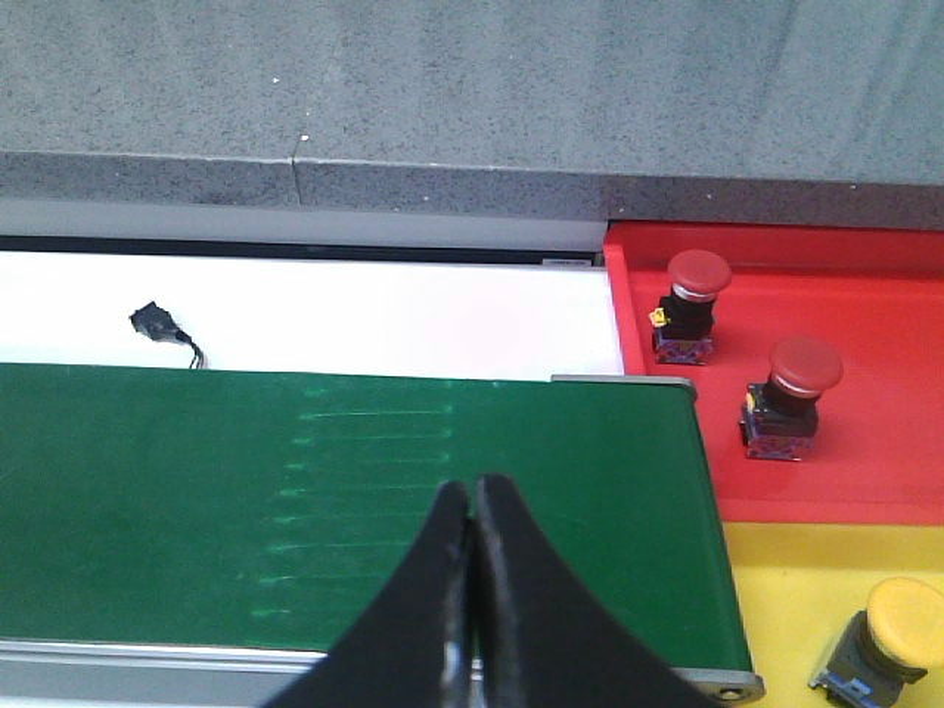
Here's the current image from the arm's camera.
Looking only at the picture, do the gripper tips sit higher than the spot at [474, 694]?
Yes.
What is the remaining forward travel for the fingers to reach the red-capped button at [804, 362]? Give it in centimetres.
The red-capped button at [804, 362] lies ahead of the gripper tips, along the gripper axis, by 26.4 centimetres.
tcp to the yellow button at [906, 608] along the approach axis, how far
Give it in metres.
The approach depth from the fingertips to the yellow button at [906, 608] is about 0.141 metres.
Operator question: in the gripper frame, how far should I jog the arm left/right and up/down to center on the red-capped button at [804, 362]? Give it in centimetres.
Aligning the claw with the red-capped button at [804, 362] in gripper coordinates takes 18.1 centimetres right and 8.0 centimetres down.
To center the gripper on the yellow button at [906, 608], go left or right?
For alignment with the yellow button at [906, 608], the direction of travel is right.
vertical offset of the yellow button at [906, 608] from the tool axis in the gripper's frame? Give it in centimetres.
The gripper's vertical error to the yellow button at [906, 608], expressed in its own frame, is 13.9 centimetres down.
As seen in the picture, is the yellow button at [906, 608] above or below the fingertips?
The yellow button at [906, 608] appears below the fingertips in the picture.
